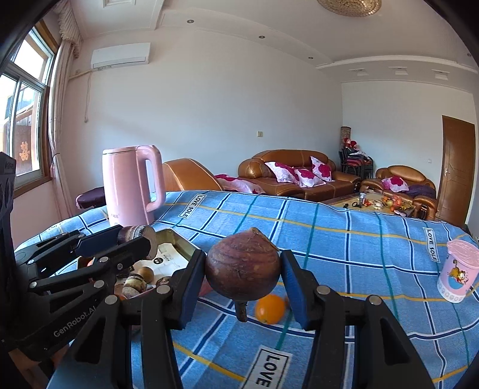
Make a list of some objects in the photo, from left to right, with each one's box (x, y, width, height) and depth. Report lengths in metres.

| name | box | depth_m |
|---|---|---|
| pink electric kettle | [102, 145, 63, 81] | 0.399 |
| rectangular tray | [156, 228, 43, 33] | 0.318 |
| brown leather sofa | [163, 158, 61, 34] | 1.234 |
| pink floral pillow | [215, 174, 50, 20] | 1.547 |
| brown leather sofa | [238, 149, 122, 53] | 2.458 |
| orange fruit | [255, 294, 30, 30] | 0.183 |
| pink floral pillow | [265, 162, 34, 23] | 2.289 |
| pink floral pillow | [294, 168, 32, 20] | 2.411 |
| pink floral pillow | [311, 156, 22, 26] | 2.817 |
| pink floral pillow | [382, 176, 27, 16] | 2.288 |

